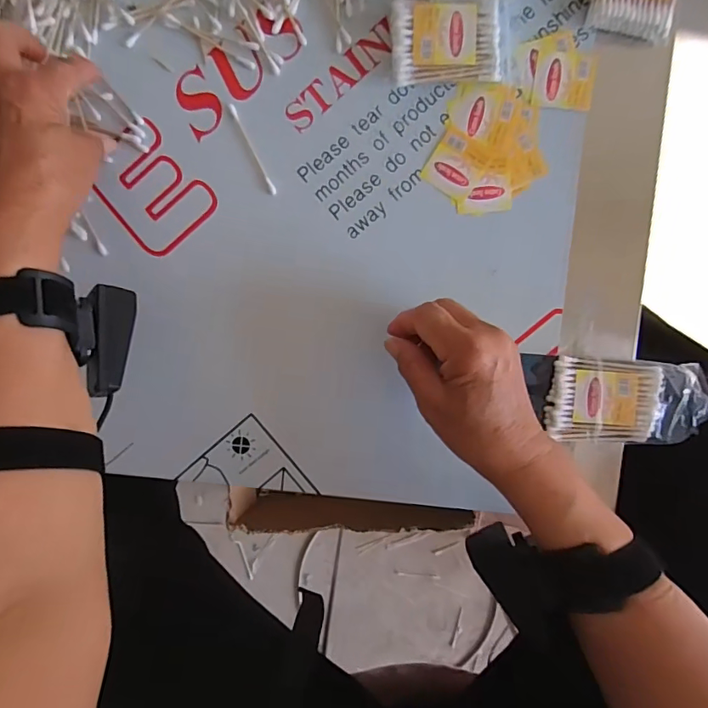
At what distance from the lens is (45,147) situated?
0.928ft

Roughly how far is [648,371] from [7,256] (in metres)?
0.425

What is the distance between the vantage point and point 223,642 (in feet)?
1.457

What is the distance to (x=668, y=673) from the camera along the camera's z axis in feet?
0.815

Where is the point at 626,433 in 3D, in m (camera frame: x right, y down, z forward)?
(0.202, 0.059, 0.364)

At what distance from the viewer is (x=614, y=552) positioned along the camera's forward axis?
0.880 ft

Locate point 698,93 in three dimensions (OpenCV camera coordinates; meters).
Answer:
(0.559, -0.423, 0.806)

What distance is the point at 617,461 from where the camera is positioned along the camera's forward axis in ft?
1.221

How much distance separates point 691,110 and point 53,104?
3.074 ft

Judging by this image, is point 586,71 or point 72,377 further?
point 586,71

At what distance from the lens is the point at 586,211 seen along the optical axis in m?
0.365

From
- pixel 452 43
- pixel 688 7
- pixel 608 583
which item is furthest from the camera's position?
pixel 688 7

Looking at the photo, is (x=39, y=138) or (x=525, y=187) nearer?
(x=39, y=138)

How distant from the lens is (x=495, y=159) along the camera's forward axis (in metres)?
0.360

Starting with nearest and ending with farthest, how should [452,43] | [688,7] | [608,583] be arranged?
[608,583]
[452,43]
[688,7]

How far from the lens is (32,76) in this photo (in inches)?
11.10

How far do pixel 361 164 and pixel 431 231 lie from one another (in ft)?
0.239

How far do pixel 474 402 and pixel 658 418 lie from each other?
0.560ft

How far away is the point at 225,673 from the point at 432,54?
53.6 centimetres

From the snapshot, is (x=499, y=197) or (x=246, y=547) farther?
(x=246, y=547)

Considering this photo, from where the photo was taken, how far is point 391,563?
2.776 ft

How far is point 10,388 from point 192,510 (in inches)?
26.38

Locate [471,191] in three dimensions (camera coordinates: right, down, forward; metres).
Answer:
(0.087, -0.120, 0.362)
